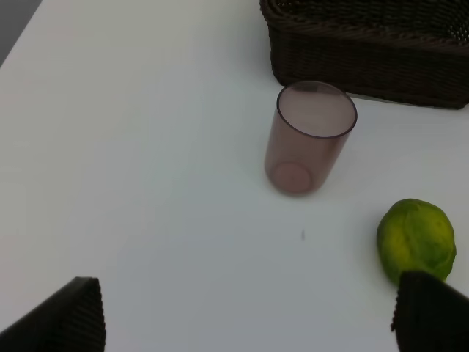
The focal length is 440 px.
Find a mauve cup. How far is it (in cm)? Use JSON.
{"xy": [315, 119], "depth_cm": 40.5}
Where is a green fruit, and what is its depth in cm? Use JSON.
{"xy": [415, 234], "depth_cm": 36.2}
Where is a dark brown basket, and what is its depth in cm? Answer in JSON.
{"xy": [398, 50], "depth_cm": 45.8}
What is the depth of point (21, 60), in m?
0.50
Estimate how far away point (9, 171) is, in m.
0.42
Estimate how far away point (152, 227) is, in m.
0.40
